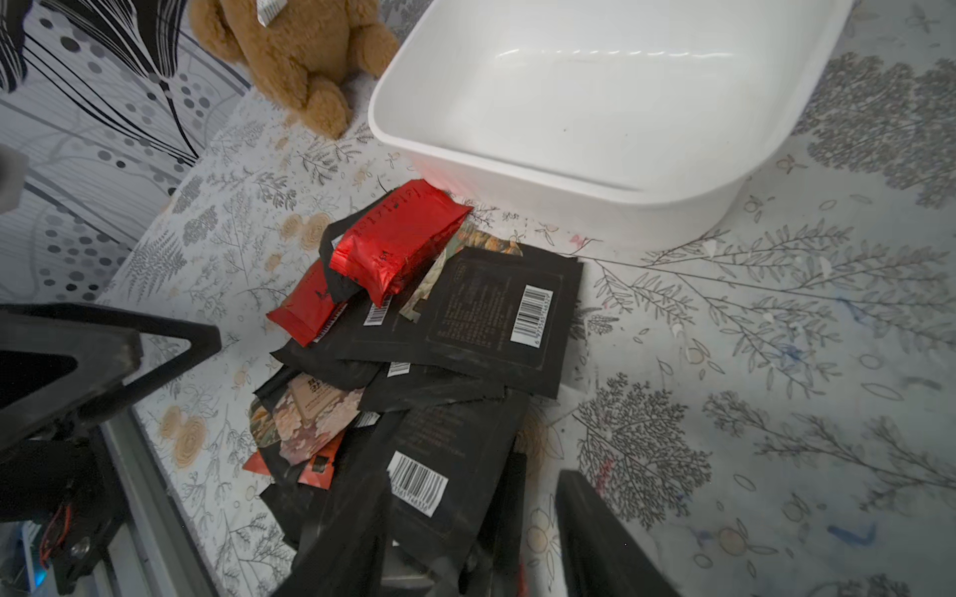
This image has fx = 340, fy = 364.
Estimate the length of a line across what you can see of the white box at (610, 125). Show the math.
Physical size ≈ 22.5 cm
Opposite edges: (369, 125), (794, 125)
Size in pixels = 794 − 369 = 425 px
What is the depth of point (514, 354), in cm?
18.2
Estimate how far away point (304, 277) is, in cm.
27.5
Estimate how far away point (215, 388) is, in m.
0.303
